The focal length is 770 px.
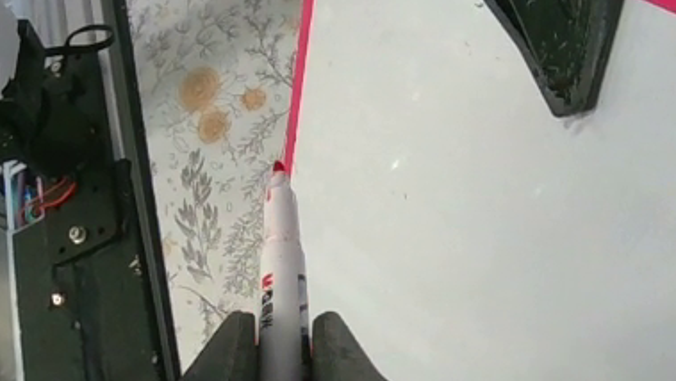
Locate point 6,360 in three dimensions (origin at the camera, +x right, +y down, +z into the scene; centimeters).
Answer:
(-26.7, 13.7, 59.8)

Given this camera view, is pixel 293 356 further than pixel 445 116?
No

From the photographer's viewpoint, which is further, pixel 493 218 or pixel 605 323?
pixel 493 218

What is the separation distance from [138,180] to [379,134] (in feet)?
1.042

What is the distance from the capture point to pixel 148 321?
56.0cm

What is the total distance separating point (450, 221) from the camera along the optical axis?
13.21 inches

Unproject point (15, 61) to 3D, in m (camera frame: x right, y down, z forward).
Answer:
(-0.225, -0.090, 0.529)

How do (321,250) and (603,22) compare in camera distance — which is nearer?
(603,22)

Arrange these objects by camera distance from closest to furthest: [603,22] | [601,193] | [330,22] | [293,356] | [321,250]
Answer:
[293,356] → [603,22] → [601,193] → [330,22] → [321,250]

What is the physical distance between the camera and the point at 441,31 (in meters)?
0.312

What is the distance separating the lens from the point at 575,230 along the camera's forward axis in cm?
29.3

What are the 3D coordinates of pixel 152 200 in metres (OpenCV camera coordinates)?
(-0.148, 0.008, 0.608)

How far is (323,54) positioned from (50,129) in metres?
0.319

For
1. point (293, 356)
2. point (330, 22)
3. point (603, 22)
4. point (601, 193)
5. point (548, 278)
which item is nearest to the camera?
point (293, 356)

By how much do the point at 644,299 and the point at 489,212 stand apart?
0.226ft

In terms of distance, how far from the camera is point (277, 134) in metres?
0.577

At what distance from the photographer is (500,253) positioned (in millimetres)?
321

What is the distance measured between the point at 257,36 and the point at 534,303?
1.241 feet

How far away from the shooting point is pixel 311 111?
0.381 meters

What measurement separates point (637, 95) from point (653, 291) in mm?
70

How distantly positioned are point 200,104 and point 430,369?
1.092ft

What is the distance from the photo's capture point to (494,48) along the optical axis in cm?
29.7

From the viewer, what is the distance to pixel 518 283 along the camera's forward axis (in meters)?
0.318
